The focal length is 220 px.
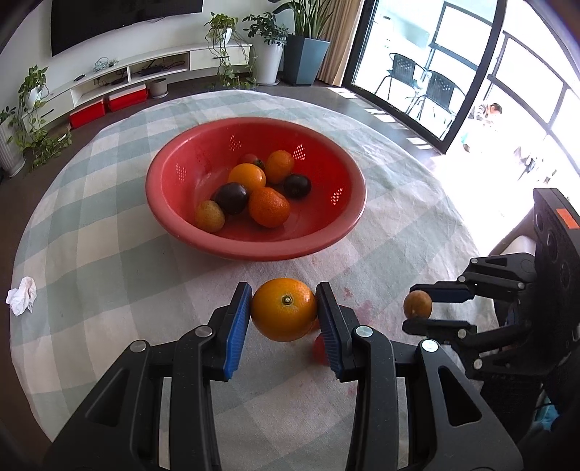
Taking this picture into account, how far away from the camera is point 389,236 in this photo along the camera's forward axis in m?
0.241

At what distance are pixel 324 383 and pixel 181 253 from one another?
163 mm

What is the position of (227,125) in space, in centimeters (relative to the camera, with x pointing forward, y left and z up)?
(23.6, 6.5, 12.5)

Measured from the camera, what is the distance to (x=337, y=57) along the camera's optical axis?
1.853m

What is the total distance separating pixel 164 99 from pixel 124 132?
1.613 meters

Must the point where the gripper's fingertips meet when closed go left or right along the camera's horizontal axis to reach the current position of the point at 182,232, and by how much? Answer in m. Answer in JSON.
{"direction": "left", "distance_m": 0.063}

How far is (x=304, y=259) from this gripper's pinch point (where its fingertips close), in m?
0.077

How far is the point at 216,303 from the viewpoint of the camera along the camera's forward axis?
6.60 inches

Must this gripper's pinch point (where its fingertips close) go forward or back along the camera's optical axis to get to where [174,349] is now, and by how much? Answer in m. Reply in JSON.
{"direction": "back", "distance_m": 0.065}

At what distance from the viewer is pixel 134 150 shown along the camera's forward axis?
0.876 feet

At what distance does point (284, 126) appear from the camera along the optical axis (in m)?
0.247

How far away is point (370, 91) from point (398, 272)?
280.6 cm

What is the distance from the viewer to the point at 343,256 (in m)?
0.213

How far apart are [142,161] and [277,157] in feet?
0.625

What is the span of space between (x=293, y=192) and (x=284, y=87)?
211.2cm

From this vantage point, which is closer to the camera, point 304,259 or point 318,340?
point 318,340

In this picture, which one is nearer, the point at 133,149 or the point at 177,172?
the point at 177,172

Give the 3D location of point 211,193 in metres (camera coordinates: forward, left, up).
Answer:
(0.233, 0.078, 0.042)

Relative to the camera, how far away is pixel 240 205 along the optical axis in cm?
19.4

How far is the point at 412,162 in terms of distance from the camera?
1.206 ft

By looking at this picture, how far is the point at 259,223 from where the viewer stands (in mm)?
200

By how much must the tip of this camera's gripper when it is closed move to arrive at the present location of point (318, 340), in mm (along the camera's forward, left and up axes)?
(14, -26, -43)

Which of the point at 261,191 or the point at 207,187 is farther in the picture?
the point at 207,187

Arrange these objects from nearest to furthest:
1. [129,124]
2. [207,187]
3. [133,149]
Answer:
1. [207,187]
2. [133,149]
3. [129,124]

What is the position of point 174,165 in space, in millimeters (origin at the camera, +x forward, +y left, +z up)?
(193, 106, 65)

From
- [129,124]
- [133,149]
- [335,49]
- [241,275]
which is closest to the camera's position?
[241,275]

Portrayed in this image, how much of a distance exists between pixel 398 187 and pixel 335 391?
0.282m
